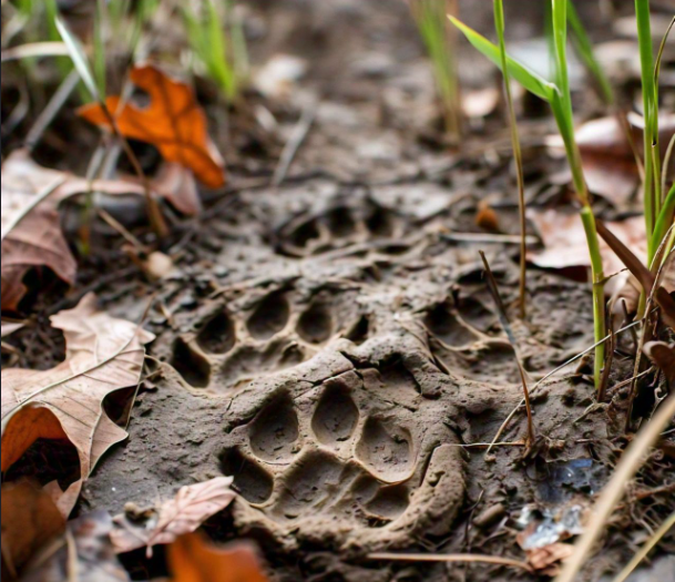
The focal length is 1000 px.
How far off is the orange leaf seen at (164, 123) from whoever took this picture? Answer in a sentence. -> In this image, the depth of the orange leaf seen at (164, 123) is roughly 52.2 cm.
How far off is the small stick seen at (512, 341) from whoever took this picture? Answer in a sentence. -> In this image, the depth of the small stick seen at (512, 341) is roughly 43.4 cm.
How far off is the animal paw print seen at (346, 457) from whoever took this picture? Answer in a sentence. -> In this image, the depth of the animal paw print seen at (346, 457) is roughly 38.5 cm.
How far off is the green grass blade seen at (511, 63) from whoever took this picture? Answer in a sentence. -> In this image, the depth of the green grass blade seen at (511, 63) is roughly 37.3 cm.
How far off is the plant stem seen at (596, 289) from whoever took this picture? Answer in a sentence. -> In this image, the depth of the plant stem seen at (596, 289) is roughly 37.3 cm.
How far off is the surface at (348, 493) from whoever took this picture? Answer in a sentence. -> In this image, the depth of the surface at (348, 493) is roughly 37.4 cm.
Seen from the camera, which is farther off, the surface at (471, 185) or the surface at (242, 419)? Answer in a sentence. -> Of the pair the surface at (471, 185) and the surface at (242, 419), the one farther out is the surface at (471, 185).
